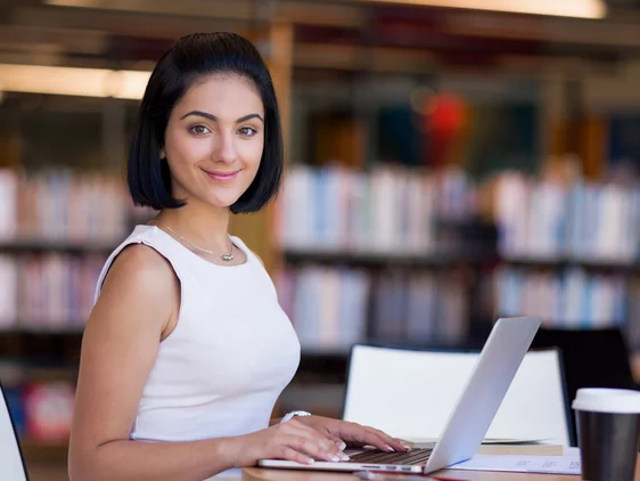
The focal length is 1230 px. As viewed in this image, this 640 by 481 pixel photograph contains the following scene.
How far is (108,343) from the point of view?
1.86m

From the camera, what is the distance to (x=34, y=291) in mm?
6646

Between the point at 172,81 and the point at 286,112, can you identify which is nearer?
the point at 172,81

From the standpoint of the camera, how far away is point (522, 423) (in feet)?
8.91

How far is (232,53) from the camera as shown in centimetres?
214

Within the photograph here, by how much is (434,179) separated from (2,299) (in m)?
2.41

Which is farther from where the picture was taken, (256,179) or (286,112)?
(286,112)

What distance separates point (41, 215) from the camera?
6.75 meters

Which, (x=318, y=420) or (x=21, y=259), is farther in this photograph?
(x=21, y=259)

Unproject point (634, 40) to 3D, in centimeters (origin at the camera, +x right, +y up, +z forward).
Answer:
(233, 148, 912)

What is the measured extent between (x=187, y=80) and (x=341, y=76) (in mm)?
9512

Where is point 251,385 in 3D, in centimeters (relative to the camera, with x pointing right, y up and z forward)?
(-11, -24, 205)

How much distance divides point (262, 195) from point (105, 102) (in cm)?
952

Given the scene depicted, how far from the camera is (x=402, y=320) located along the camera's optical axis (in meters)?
6.22

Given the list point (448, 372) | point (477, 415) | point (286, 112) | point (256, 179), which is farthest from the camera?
point (286, 112)

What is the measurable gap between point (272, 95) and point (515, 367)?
70 centimetres

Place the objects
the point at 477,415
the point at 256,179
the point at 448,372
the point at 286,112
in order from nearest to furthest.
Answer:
the point at 477,415
the point at 256,179
the point at 448,372
the point at 286,112

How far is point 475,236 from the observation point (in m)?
6.30

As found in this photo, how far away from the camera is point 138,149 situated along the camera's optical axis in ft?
6.99

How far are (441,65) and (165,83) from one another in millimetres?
9280

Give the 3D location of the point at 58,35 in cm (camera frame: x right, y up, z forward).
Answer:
(-193, 151, 912)

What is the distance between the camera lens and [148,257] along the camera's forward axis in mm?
1972

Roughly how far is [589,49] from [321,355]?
4.60 metres
